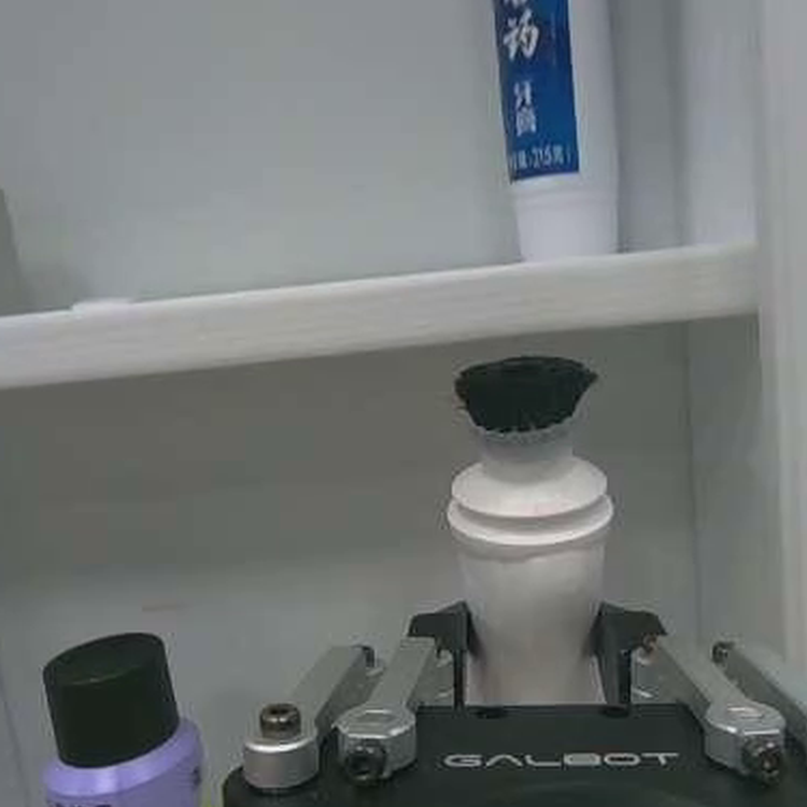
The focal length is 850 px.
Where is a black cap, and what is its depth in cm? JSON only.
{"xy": [110, 696], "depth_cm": 23.7}
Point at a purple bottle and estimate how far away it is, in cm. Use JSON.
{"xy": [125, 780], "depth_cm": 23.5}
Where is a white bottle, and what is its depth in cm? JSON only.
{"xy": [532, 511], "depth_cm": 18.4}
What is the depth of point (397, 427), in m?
0.290
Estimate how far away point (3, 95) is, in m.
0.263
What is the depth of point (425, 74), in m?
0.265
